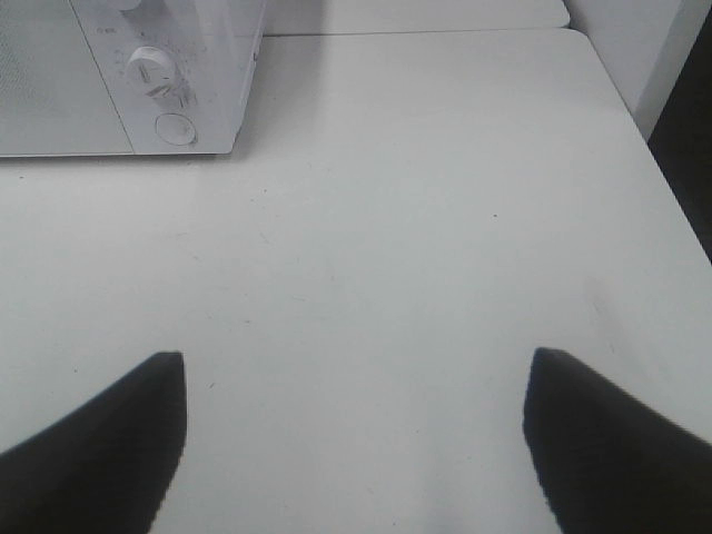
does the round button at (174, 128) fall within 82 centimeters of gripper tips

yes

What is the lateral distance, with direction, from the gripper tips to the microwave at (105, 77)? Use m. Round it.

left by 0.20 meters

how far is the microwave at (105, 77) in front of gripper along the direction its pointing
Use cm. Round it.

about 38 centimeters

